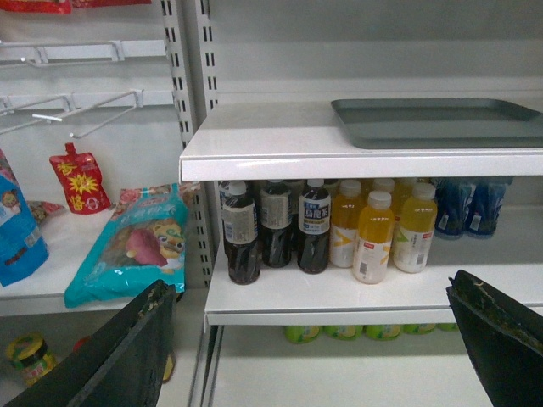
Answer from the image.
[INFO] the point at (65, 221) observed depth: 809 millimetres
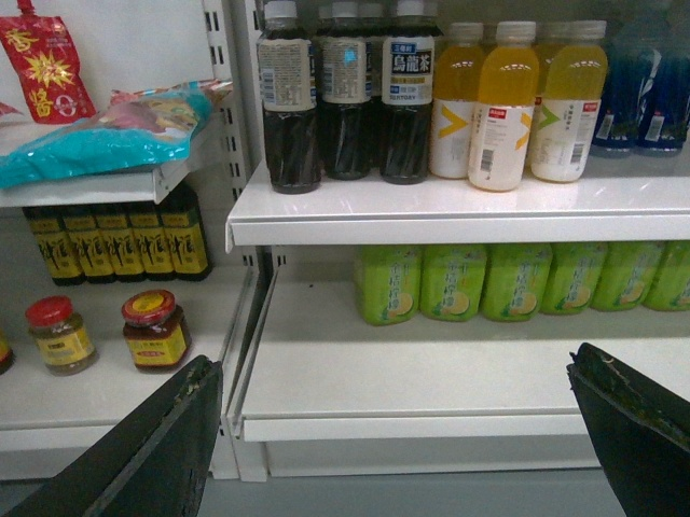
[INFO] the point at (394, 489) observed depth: 679 millimetres
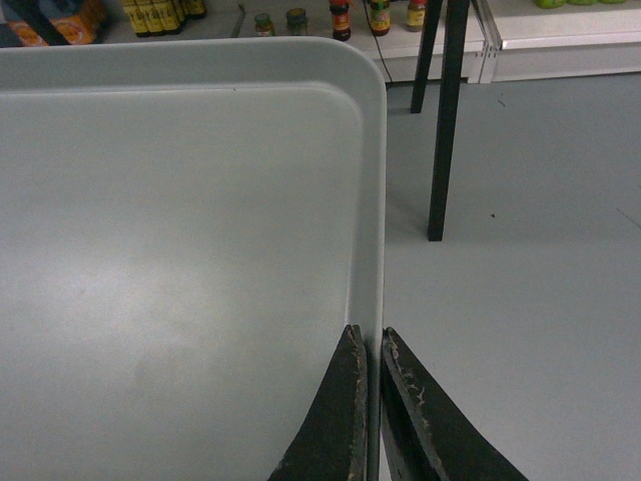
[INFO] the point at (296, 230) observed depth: 124 millimetres
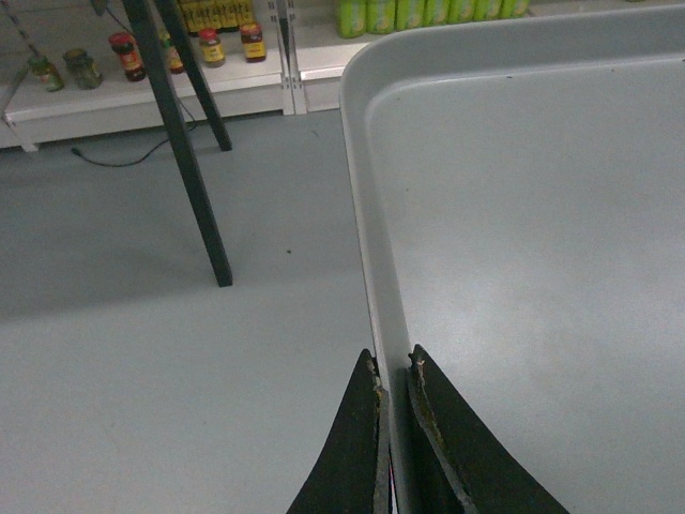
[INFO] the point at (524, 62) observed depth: 158 millimetres
